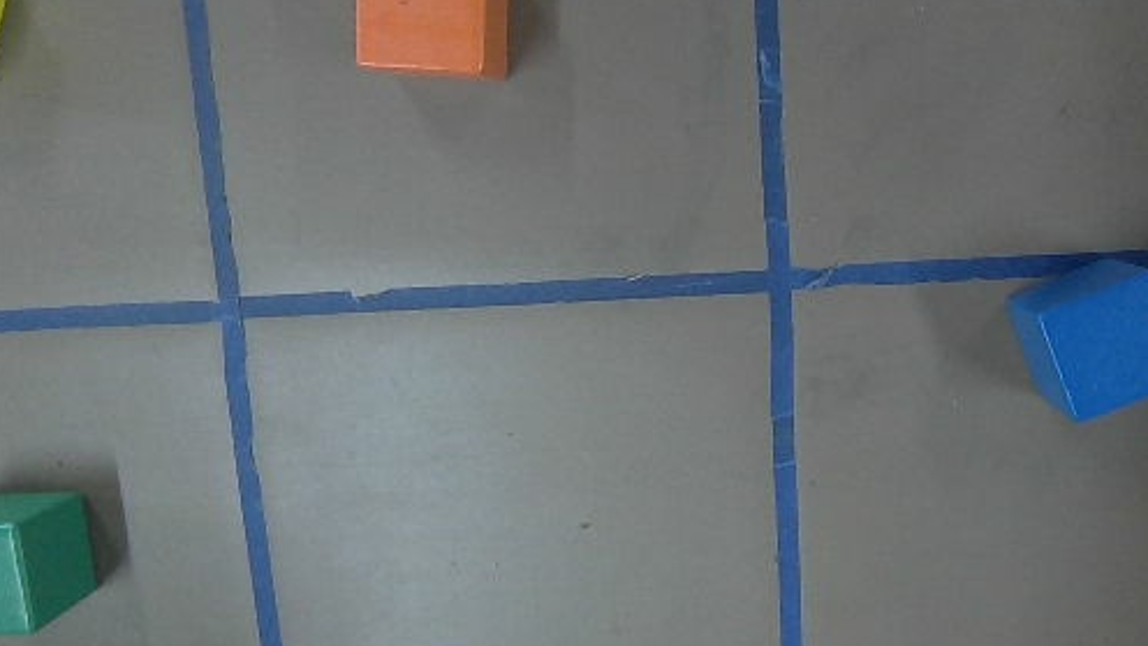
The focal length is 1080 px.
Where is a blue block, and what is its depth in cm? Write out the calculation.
Position in the image: (1098, 336)
Opposite edges: (1075, 273), (1125, 407)
Apparent size = √((1125 − 1075)² + (407 − 273)²) = 143 px
Real size ≈ 6.0 cm
Depth = focal length × real size / apparent size = 1080 × 6.0 / 143 = 45.3 cm
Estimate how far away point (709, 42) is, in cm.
45.5
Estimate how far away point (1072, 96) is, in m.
0.456
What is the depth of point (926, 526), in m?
0.492
